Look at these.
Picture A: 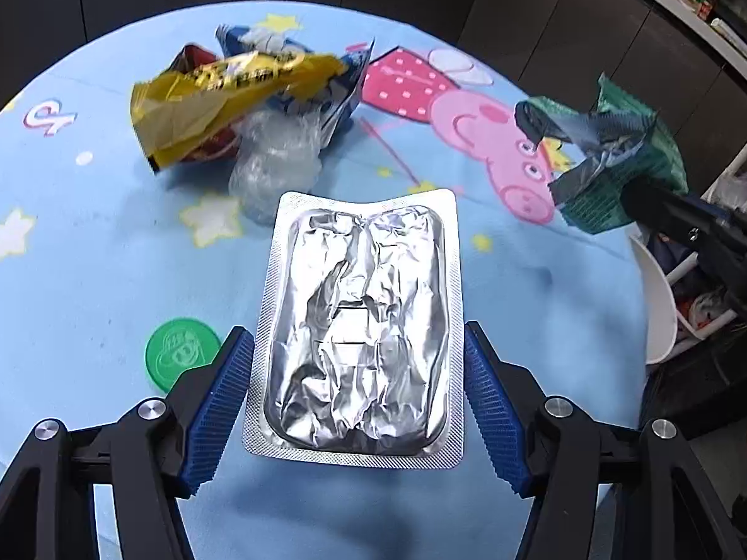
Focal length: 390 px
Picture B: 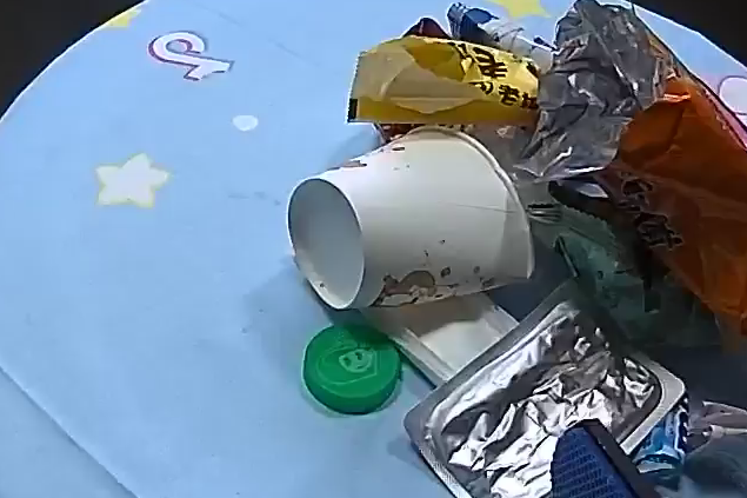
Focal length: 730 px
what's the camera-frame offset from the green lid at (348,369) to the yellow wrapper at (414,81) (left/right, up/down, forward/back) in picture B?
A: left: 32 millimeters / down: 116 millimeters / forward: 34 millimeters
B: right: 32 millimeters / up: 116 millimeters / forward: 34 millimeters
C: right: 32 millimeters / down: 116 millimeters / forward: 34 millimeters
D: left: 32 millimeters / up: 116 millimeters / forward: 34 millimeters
B
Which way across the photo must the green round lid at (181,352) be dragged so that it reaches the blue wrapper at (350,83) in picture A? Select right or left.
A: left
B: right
B
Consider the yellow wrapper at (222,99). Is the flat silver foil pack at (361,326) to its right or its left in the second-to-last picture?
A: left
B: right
B
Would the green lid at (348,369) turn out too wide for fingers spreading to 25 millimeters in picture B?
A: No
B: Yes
B
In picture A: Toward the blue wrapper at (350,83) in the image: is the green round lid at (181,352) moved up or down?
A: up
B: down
A
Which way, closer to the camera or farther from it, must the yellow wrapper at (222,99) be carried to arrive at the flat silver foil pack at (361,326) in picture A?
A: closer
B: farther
A
